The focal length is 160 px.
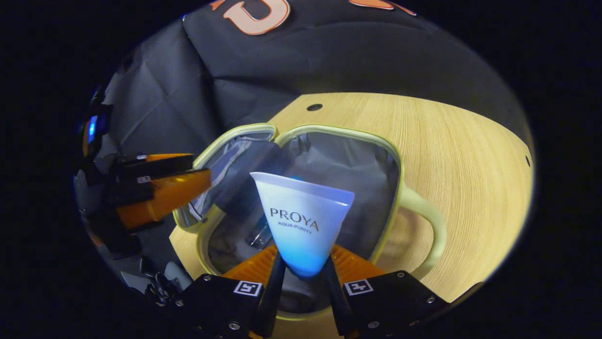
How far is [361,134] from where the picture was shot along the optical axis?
0.717ft

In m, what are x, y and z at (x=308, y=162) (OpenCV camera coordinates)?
(0.015, -0.014, 0.300)

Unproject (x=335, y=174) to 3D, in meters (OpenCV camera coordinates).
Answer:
(0.059, 0.009, 0.264)

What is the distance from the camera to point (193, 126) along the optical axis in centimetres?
66.0

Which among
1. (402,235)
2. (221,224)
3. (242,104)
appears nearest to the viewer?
(402,235)

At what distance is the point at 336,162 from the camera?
0.899ft

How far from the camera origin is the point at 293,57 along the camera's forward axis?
39.1 centimetres

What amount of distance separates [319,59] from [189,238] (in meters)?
0.676

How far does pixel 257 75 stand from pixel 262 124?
14.81 inches

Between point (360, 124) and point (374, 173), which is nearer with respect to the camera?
point (374, 173)

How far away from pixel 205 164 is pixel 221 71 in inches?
22.18

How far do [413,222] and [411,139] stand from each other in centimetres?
19.4

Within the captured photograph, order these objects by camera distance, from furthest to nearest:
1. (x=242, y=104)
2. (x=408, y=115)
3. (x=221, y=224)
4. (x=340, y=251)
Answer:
(x=242, y=104) → (x=408, y=115) → (x=221, y=224) → (x=340, y=251)

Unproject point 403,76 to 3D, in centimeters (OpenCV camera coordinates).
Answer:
(29.1, -30.5, 29.2)

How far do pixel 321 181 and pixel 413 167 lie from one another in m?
0.169

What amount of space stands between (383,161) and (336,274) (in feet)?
0.636

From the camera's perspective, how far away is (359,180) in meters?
0.238

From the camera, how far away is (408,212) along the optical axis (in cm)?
17.8

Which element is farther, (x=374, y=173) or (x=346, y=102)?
(x=346, y=102)

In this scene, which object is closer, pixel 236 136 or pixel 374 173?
pixel 374 173

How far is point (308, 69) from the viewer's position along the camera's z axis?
0.425 m

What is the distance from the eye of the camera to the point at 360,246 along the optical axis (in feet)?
0.564

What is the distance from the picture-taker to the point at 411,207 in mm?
158
